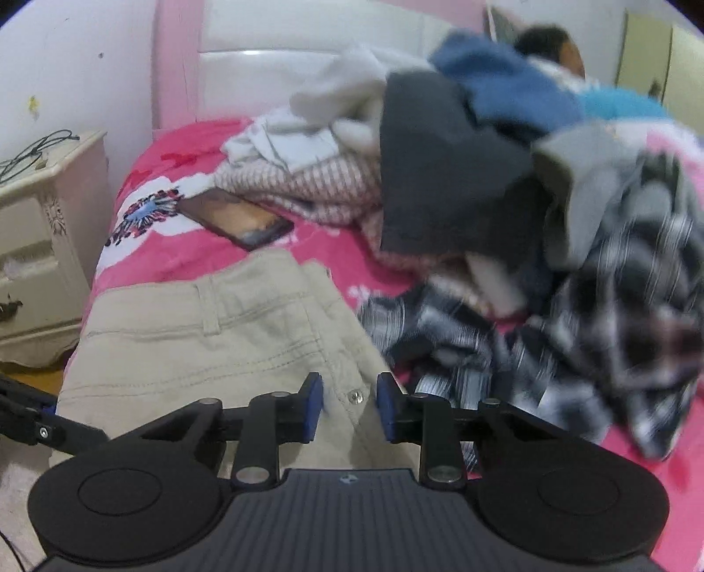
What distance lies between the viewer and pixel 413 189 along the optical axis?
0.870ft

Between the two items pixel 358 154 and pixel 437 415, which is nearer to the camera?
pixel 437 415

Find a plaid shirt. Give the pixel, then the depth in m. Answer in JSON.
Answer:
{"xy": [573, 334], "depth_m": 0.186}

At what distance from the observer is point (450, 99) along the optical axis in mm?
233

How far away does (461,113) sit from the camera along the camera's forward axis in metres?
0.231

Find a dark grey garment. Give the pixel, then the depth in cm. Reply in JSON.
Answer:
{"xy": [441, 177], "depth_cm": 25.1}

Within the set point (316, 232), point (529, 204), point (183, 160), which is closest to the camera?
point (529, 204)

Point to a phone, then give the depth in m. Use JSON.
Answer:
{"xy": [237, 221], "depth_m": 0.332}

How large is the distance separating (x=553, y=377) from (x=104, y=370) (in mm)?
280

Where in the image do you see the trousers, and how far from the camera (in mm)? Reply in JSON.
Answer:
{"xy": [212, 334], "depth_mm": 174}

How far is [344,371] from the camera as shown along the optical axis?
14.3cm

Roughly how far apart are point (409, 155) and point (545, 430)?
0.249m

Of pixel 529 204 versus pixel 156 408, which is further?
pixel 529 204

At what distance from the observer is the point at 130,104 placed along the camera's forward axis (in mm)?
639

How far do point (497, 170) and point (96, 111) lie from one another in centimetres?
100.4

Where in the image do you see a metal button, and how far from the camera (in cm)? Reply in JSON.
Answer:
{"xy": [355, 397], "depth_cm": 13.5}

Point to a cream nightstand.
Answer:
[38, 246]

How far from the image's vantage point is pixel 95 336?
0.167 metres

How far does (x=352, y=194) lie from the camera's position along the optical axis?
348mm

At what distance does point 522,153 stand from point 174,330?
0.284 m

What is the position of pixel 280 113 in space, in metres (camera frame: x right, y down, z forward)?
(-0.098, -0.267, 0.406)

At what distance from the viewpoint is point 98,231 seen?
26.03 inches

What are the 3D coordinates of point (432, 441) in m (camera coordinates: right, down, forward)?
(0.020, 0.033, 0.071)
